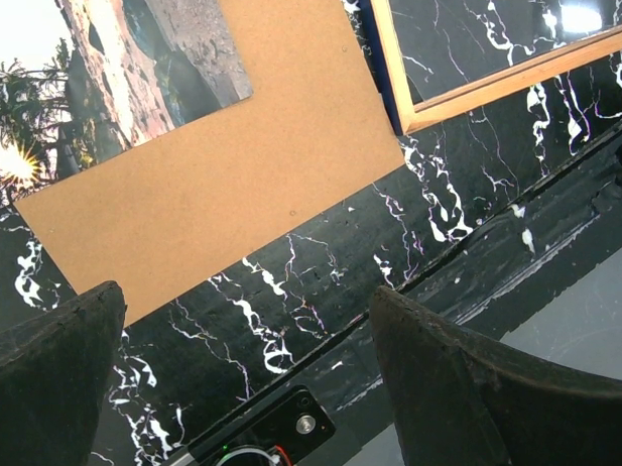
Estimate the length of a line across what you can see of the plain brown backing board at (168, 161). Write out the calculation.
Real size ≈ 30.0 cm
Endpoints: (40, 237), (360, 50)
Apparent size = √((360 - 40)² + (237 - 50)²) = 371 px
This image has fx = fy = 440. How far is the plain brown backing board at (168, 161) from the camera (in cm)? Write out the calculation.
Depth = focal length × real size / apparent size = 440 × 30.0 / 371 = 35.6 cm
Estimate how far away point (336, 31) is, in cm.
35.5
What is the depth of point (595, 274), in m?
0.48
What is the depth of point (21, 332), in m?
0.10
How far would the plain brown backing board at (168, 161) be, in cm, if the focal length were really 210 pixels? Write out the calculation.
Depth = focal length × real size / apparent size = 210 × 30.0 / 371 = 17.0 cm
